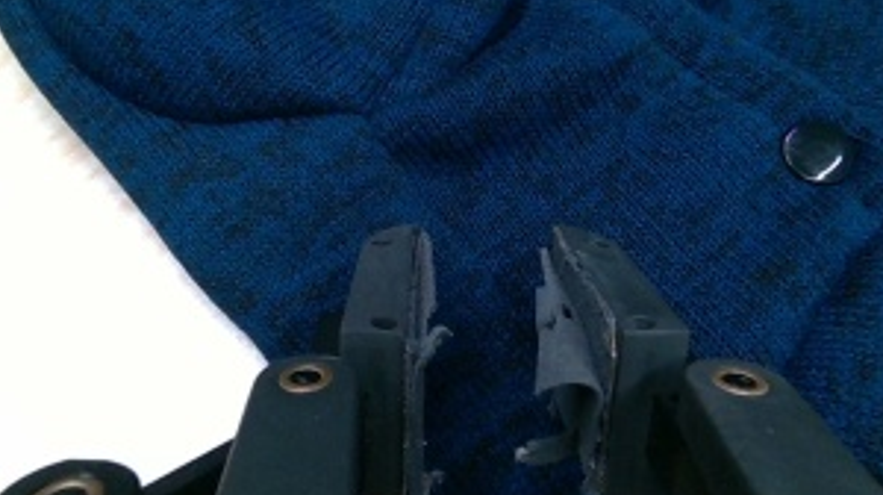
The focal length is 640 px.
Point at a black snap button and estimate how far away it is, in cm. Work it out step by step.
Location: (816, 151)
Edge pixels: (793, 127), (841, 175)
Size in pixels = √((841 - 793)² + (175 - 127)²) = 68 px
True size ≈ 1.3 cm
Distance from the camera = focal length × true size / size in pixels = 640 × 1.3 / 68 = 12.2 cm
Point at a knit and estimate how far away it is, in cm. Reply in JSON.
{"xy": [545, 75], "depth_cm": 12.2}
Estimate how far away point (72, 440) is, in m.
0.11
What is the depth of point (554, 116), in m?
0.12
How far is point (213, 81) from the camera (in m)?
0.12
